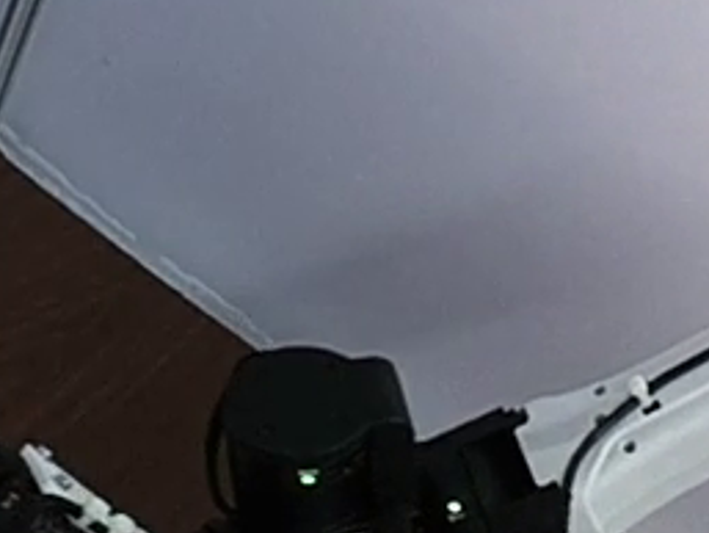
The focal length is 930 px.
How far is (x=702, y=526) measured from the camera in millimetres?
792

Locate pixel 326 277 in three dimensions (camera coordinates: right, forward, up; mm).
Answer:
(-24, 813, -10)

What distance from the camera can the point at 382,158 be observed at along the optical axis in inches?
29.96

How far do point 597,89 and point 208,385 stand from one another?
0.38 metres

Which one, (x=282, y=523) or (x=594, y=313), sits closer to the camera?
(x=282, y=523)

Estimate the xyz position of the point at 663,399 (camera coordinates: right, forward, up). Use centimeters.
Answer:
(13.0, 37.8, -5.8)

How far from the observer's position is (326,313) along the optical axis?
32.51 inches

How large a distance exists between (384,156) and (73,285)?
0.28 metres

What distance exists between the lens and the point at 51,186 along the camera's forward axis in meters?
0.86

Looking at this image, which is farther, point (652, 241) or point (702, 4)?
point (652, 241)

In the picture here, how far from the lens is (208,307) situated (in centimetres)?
83.7

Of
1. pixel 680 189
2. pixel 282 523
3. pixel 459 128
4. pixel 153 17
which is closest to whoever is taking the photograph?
pixel 282 523

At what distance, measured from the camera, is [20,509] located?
0.30 meters

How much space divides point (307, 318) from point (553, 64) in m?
0.31

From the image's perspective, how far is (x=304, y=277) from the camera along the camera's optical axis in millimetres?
821

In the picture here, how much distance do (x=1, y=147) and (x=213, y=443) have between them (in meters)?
0.62

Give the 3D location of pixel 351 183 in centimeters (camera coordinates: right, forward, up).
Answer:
(-0.2, 77.8, 6.9)

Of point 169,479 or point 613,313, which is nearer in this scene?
point 169,479

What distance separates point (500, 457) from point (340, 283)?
425 mm

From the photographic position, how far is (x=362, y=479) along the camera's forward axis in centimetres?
34.4

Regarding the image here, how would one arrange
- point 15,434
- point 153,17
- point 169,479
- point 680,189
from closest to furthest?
point 15,434 < point 169,479 < point 680,189 < point 153,17

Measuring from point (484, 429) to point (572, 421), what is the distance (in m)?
0.04

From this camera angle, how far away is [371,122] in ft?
2.48
